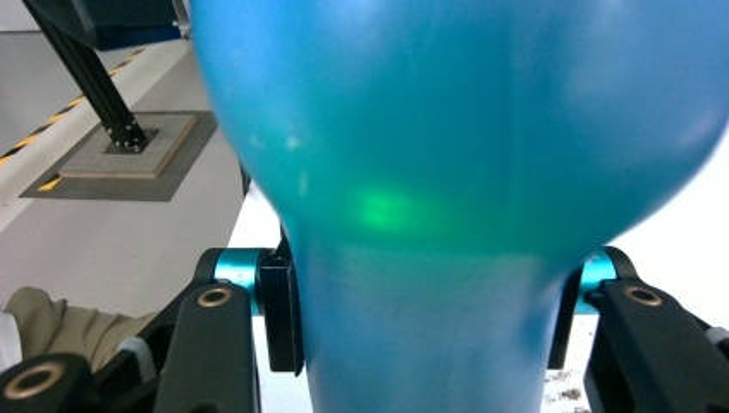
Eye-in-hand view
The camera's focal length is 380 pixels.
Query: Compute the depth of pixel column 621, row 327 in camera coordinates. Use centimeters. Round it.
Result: ~6 cm
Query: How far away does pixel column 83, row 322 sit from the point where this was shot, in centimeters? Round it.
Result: ~40 cm
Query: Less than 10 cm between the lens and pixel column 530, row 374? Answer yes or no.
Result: yes
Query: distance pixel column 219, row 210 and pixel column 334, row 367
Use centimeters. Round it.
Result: ~138 cm
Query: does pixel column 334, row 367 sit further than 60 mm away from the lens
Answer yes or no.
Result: yes
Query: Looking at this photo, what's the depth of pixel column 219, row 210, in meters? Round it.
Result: ~1.35 m
